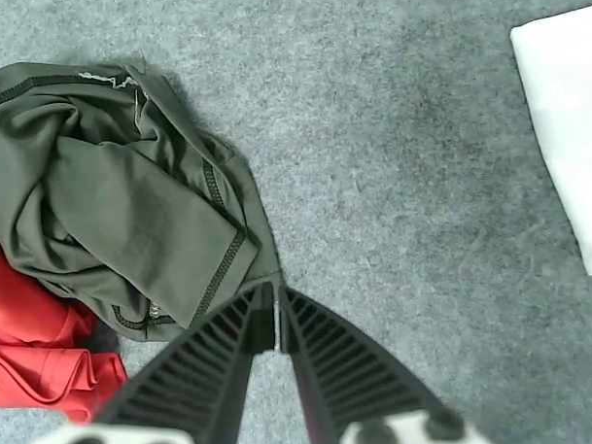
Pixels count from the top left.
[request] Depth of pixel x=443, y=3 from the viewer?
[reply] 10.8 inches
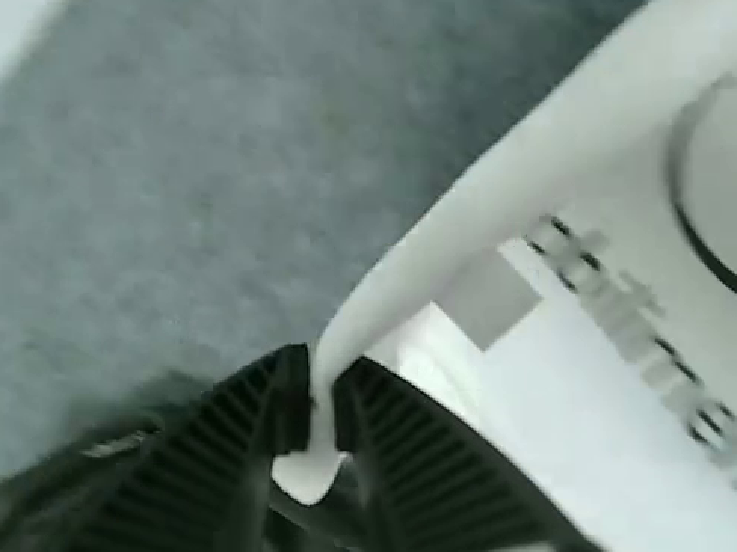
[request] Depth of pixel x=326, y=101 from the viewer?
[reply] 10.0 inches
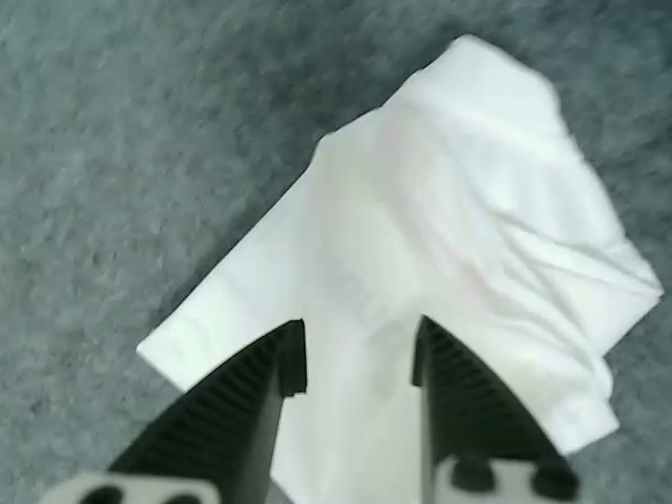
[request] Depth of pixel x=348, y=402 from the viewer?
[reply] 8.2 inches
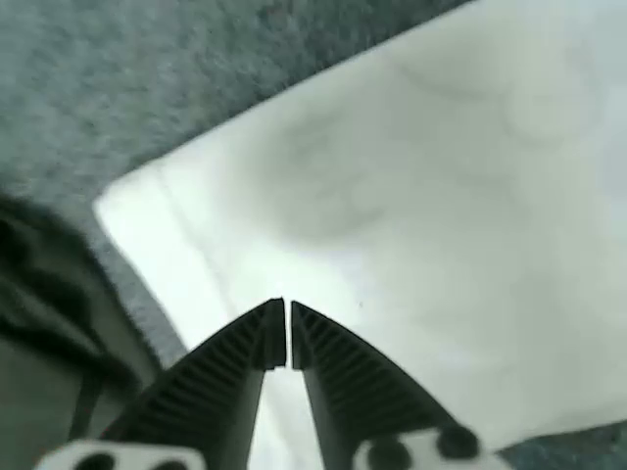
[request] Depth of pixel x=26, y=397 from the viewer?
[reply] 6.0 inches
